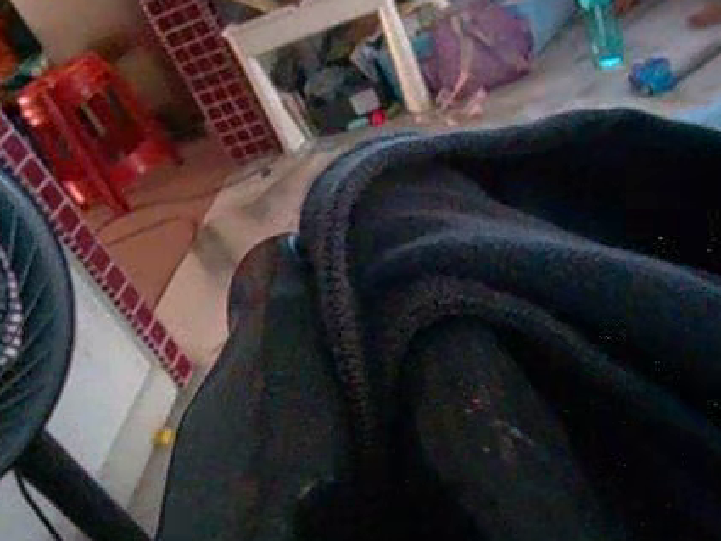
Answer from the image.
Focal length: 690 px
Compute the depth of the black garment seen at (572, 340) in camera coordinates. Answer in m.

Its depth is about 0.073 m.

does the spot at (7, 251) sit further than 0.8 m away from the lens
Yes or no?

no

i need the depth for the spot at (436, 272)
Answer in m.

Around 0.073 m.

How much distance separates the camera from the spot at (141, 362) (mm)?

About 1269 mm.

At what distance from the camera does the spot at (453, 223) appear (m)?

It's about 0.079 m away.

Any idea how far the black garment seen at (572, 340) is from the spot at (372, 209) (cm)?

My estimate is 2.6 cm.

